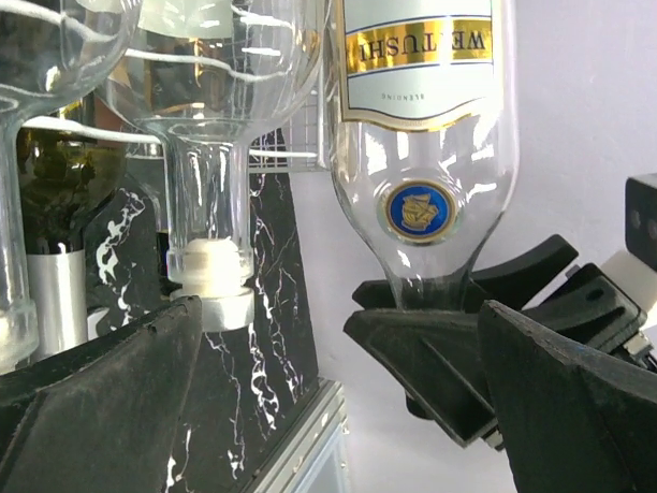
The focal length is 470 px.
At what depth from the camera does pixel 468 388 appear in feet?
0.702

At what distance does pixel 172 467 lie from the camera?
15.11 inches

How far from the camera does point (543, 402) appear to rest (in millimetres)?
100

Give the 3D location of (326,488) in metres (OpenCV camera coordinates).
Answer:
(-0.002, 0.345, 0.655)

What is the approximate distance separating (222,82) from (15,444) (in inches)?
4.96

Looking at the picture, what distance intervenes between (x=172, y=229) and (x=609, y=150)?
38.4cm

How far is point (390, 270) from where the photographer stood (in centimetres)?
22.0

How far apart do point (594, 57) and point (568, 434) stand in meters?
0.394

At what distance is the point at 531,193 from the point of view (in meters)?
0.440

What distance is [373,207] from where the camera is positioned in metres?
0.199

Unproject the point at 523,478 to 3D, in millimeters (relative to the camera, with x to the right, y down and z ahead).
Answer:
(48, 57, 111)

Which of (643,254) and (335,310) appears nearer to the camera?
(643,254)

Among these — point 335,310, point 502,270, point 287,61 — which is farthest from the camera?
point 335,310

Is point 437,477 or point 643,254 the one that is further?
point 437,477

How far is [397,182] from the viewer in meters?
0.190

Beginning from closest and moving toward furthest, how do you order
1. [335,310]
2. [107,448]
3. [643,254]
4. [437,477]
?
[107,448]
[643,254]
[335,310]
[437,477]

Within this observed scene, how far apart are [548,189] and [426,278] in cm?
28.0

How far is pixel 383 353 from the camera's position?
0.225 metres

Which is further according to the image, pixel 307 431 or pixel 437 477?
pixel 437 477

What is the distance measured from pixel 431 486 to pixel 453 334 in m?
0.536

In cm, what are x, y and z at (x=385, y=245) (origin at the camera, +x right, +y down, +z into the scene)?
(2.6, 0.0, 20.7)

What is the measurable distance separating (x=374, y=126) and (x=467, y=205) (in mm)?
51

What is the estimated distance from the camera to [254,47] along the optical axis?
0.524ft
